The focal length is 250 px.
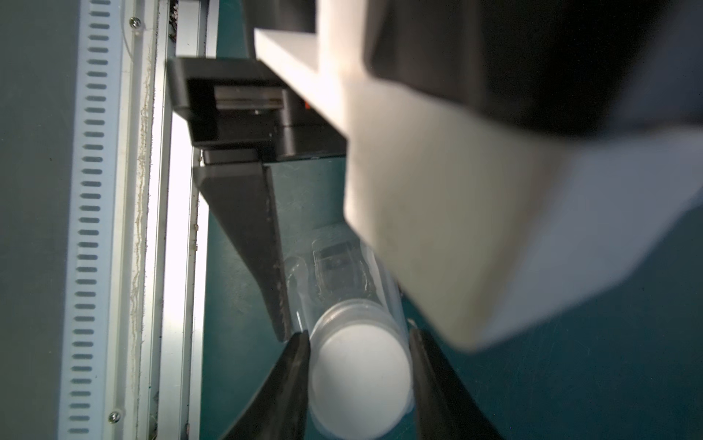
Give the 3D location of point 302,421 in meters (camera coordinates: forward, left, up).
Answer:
(0.080, 0.016, -0.066)

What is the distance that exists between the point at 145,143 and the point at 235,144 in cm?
23.9

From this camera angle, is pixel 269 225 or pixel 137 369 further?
pixel 137 369

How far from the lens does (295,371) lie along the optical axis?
0.075 meters

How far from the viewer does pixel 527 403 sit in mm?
265

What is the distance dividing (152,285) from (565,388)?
445mm

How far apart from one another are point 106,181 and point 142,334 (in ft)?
0.474

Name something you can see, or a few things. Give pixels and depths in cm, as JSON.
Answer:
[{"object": "cap", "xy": [361, 381], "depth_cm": 8.5}, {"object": "metal rail", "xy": [178, 228], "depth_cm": 24.6}]

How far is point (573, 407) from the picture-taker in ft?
0.881

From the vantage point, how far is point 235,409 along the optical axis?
0.246 meters

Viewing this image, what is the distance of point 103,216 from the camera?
0.792 ft

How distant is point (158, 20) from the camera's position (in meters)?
0.244

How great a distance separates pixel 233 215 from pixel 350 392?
6.9 cm

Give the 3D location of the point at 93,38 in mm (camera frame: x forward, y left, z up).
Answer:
(242, 256, 153)

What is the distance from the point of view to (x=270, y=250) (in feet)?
0.290

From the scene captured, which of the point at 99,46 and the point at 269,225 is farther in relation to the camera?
the point at 99,46

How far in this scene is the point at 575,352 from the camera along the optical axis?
26.8cm
